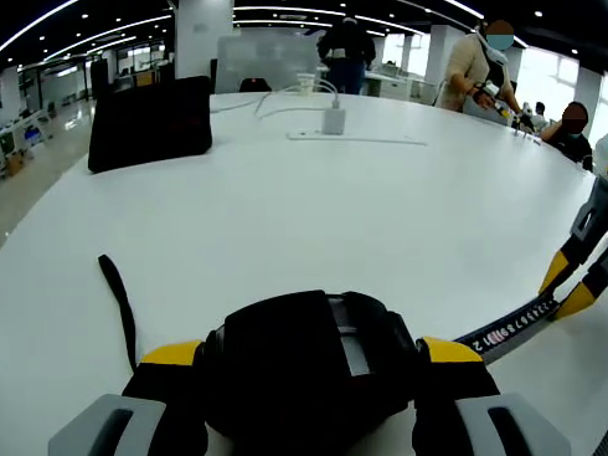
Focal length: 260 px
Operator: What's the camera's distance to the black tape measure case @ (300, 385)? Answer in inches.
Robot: 2.6 inches
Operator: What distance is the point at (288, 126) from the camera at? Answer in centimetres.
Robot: 55.3 centimetres
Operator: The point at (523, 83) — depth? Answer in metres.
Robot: 3.490 metres
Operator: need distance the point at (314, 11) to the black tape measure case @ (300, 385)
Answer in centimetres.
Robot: 678.1 centimetres
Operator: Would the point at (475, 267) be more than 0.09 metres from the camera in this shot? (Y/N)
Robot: Y
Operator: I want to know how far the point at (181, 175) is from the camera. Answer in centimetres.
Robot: 34.2 centimetres
